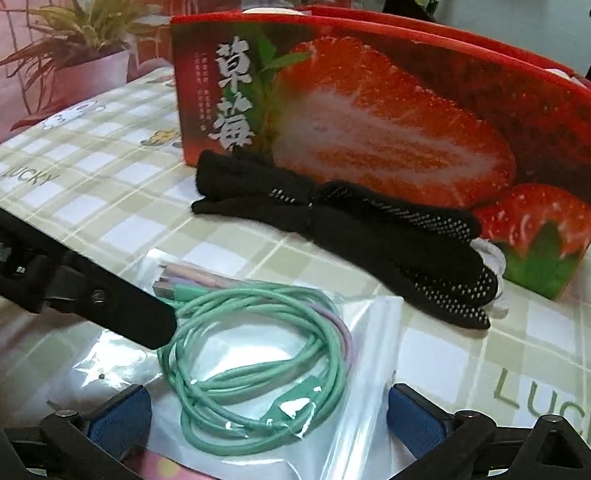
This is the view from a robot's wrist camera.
nearer to lens (the spot at pixel (x=380, y=230) / the spot at pixel (x=74, y=93)):
the spot at pixel (x=380, y=230)
nearer to lens (the red strawberry box at (x=416, y=146) / the plant at (x=89, y=26)):
the red strawberry box
nearer to lens (the red chair at (x=6, y=16) / the gloves at (x=354, y=229)):
the gloves
